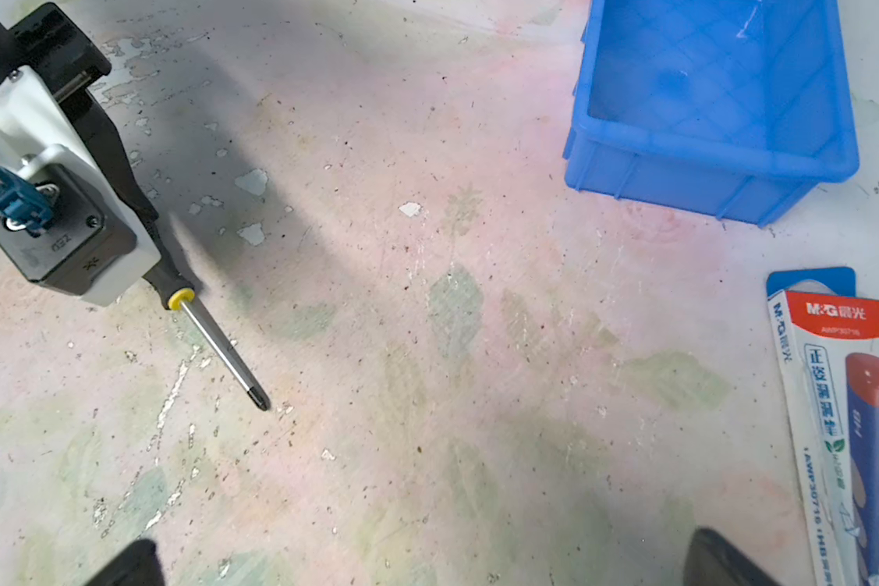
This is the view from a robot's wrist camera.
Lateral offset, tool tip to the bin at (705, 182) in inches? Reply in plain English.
Estimate: 6 inches to the right.
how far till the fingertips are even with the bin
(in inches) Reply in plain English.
The bin: 8 inches.
